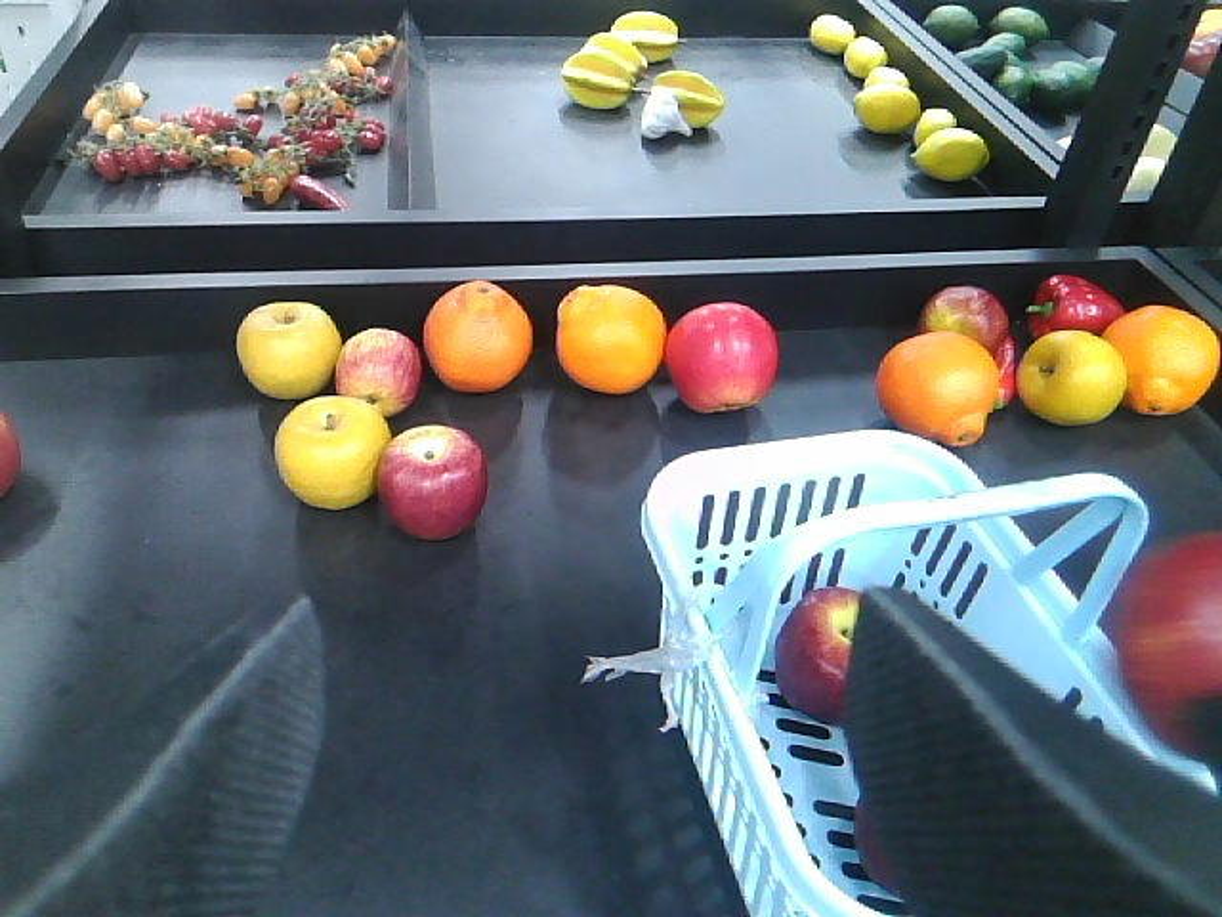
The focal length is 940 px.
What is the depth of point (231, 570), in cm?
64.6
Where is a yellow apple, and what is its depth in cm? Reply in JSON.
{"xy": [331, 449], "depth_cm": 65.8}
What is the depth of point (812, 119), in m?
1.294
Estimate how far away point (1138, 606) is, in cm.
34.6
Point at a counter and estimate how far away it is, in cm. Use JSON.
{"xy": [478, 631], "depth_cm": 61.8}
